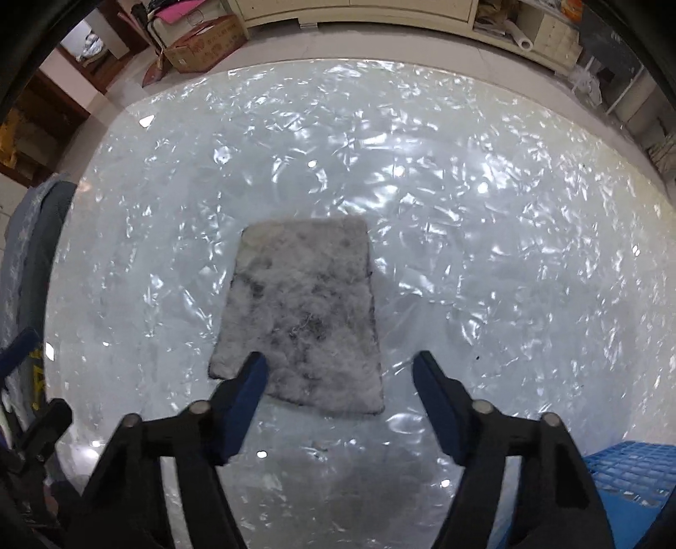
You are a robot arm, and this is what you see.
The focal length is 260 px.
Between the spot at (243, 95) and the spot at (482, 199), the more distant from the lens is the spot at (243, 95).
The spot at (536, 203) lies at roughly 12.3 centimetres from the camera.
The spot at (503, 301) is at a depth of 11.7 centimetres.
